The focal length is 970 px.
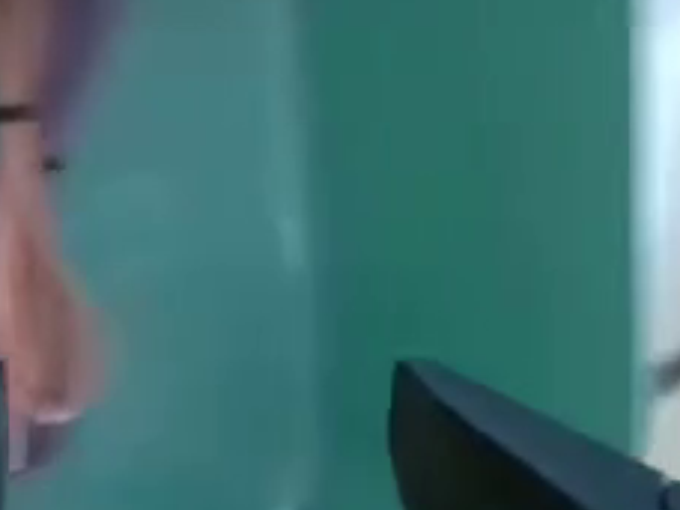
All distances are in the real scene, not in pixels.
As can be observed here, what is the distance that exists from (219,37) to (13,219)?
3.65 inches

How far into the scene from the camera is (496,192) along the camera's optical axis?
11.63 inches

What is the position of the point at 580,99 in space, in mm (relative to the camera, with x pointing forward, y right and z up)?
(267, 59, 40)

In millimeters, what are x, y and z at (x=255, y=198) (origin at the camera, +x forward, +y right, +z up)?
(330, -30, 19)

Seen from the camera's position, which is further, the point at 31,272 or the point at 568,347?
the point at 568,347

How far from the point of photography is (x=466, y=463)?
0.302ft

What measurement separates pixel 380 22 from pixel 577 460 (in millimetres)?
231

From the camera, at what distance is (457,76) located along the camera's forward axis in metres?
0.290

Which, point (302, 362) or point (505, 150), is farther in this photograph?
point (302, 362)

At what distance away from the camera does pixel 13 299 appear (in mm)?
267

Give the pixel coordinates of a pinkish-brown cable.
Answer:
(19, 141)

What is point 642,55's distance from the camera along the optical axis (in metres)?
0.253

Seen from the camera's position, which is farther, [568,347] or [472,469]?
[568,347]

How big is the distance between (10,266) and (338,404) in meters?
0.139

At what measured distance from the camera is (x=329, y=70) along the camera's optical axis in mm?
319

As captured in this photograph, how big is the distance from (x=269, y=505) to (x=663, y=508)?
0.289 metres

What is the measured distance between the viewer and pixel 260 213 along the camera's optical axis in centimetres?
33.3

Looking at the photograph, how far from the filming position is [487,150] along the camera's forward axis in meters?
0.292
